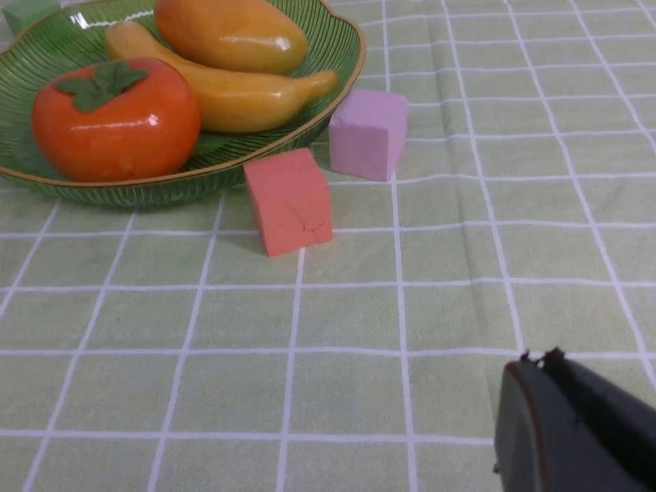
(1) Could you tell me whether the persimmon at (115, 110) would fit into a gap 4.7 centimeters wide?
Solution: nope
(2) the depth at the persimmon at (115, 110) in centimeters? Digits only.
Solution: 31.5
